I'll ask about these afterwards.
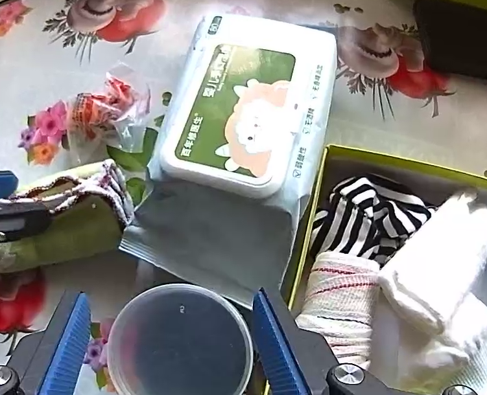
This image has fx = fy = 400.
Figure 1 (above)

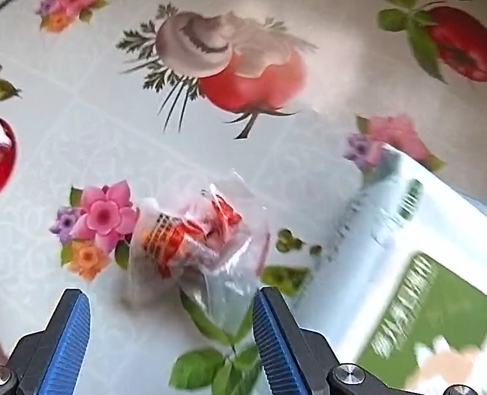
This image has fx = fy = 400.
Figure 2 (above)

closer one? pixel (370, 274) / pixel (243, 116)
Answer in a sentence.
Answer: That would be pixel (370, 274).
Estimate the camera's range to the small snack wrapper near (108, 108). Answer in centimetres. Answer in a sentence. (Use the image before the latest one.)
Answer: It's 25.9 centimeters away.
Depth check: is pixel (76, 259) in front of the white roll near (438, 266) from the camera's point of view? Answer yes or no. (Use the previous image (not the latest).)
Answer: no
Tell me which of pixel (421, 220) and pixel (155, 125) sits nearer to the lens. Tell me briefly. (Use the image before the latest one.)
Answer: Should be pixel (421, 220).
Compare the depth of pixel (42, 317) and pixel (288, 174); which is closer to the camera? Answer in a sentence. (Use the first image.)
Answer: The nearer one is pixel (288, 174).
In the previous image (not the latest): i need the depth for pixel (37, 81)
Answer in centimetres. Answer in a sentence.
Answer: Its depth is about 30.3 centimeters.
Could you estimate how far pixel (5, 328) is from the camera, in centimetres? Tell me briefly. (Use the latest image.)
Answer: 18.8 centimeters from the camera.
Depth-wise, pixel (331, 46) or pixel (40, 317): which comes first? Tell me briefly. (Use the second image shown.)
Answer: Pixel (40, 317), by the look of it.
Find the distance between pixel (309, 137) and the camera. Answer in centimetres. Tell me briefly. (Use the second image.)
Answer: 22.1 centimeters.
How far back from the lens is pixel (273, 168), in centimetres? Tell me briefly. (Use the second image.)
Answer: 21.5 centimeters.
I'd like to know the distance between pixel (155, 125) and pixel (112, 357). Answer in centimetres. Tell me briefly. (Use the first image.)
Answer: Approximately 16.8 centimeters.
